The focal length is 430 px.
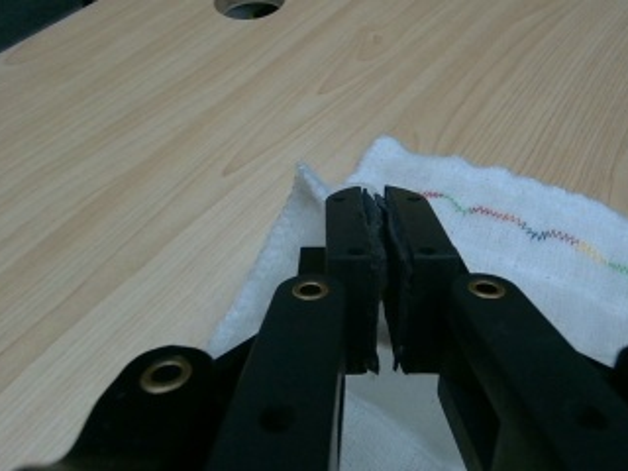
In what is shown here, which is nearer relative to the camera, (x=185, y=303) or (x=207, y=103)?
(x=185, y=303)

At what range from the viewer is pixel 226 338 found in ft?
0.56

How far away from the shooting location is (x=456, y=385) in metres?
0.08

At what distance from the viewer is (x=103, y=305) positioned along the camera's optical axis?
0.606 ft

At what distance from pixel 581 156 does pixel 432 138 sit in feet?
0.26

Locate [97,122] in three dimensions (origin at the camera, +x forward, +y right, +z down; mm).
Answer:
(242, -119, -62)

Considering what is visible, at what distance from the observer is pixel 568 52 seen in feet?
0.84

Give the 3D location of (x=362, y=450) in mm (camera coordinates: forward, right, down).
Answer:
(140, 16, 71)

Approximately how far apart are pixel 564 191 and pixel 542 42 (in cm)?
12.3

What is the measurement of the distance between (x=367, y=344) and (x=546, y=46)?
26.5 centimetres

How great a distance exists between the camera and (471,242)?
189 mm

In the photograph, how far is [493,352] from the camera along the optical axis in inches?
2.34

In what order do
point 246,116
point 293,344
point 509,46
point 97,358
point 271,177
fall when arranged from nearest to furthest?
point 293,344 → point 97,358 → point 271,177 → point 246,116 → point 509,46

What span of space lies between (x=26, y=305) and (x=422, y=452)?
0.17 m

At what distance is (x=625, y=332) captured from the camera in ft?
0.53

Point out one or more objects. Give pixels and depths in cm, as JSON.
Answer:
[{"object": "towel", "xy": [566, 265], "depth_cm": 17.8}]

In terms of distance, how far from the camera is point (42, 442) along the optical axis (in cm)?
15.8

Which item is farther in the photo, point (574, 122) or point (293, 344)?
point (574, 122)
